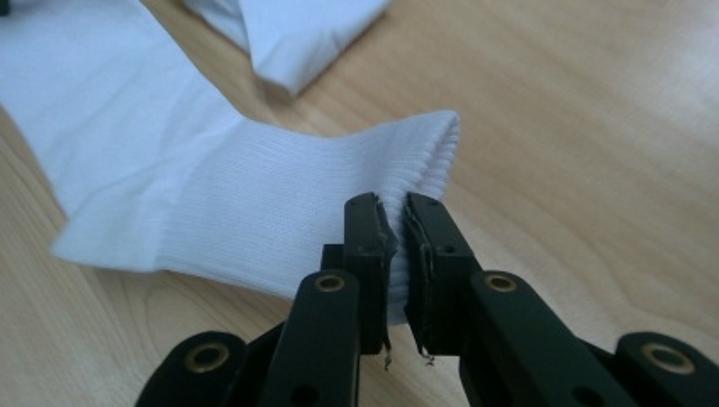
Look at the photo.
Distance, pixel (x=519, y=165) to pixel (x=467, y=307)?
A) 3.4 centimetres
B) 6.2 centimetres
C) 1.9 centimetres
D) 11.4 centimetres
D) 11.4 centimetres
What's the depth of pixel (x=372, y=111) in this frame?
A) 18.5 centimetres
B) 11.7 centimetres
A) 18.5 centimetres
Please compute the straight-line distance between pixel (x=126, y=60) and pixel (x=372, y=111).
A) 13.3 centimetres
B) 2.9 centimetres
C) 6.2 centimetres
A) 13.3 centimetres
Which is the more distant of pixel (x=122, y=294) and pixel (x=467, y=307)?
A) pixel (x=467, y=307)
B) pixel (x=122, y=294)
B) pixel (x=122, y=294)
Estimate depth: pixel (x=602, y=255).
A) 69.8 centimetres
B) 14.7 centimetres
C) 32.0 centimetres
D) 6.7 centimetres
B) 14.7 centimetres
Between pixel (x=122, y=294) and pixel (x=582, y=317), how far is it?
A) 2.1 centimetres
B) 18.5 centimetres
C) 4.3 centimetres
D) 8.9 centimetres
B) 18.5 centimetres
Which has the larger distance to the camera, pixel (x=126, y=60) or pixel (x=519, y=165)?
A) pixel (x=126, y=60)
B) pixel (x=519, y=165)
A) pixel (x=126, y=60)
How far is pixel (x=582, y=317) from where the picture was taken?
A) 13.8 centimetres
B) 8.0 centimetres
A) 13.8 centimetres
